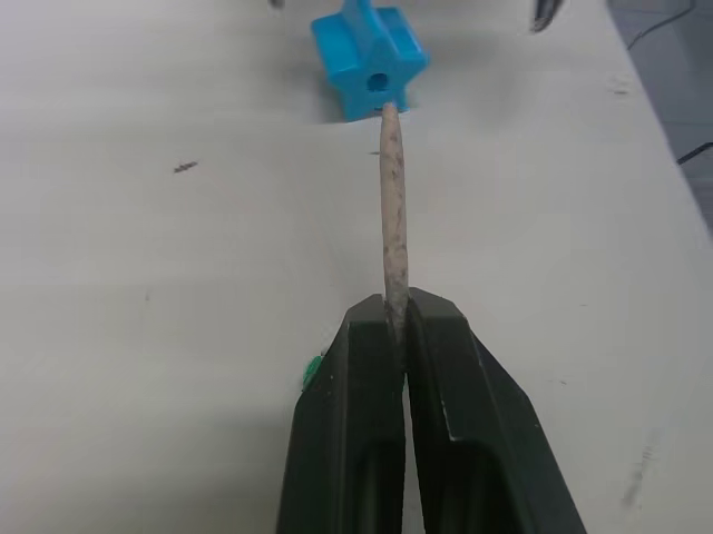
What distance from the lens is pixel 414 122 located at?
0.515ft

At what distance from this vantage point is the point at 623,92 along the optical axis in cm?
16.8

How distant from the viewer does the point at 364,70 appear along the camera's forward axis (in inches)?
5.51

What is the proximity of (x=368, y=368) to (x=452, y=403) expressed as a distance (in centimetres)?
1.4

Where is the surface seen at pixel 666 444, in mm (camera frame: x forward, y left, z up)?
(107, -77, -45)

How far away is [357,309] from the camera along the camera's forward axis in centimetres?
8.4

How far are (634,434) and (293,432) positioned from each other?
0.09 metres

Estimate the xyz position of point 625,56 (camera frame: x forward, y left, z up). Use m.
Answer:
(0.177, -0.110, 0.086)

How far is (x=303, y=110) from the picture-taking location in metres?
0.16

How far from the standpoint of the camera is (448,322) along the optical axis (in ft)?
0.24

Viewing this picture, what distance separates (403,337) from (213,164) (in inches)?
3.90

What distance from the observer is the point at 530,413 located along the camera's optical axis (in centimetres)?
6.5

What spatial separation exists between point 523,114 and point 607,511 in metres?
0.13

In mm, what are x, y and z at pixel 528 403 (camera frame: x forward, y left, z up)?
(67, -26, -21)

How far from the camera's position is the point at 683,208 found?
142 millimetres

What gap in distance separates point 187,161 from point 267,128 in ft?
0.10

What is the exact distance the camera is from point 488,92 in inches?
6.51

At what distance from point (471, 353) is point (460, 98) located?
12.3 centimetres
